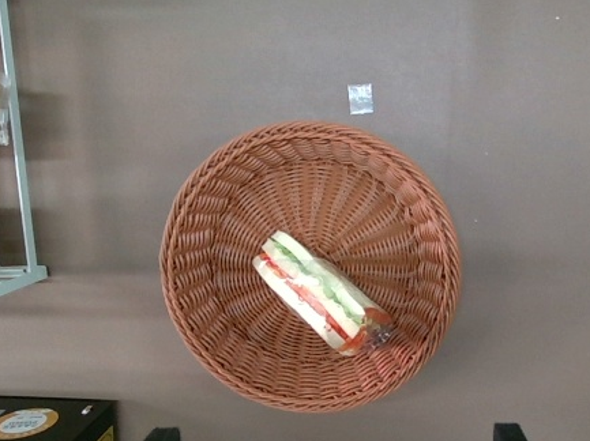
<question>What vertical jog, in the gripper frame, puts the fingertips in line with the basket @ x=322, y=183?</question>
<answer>up: 4.5 centimeters</answer>
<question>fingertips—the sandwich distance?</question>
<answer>around 32.4 centimeters</answer>
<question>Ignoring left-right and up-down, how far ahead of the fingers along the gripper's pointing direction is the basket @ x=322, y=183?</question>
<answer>around 39.9 centimeters</answer>
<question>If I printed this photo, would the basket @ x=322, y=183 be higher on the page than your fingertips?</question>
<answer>yes</answer>
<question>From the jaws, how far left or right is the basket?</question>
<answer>left: 3.9 centimeters</answer>
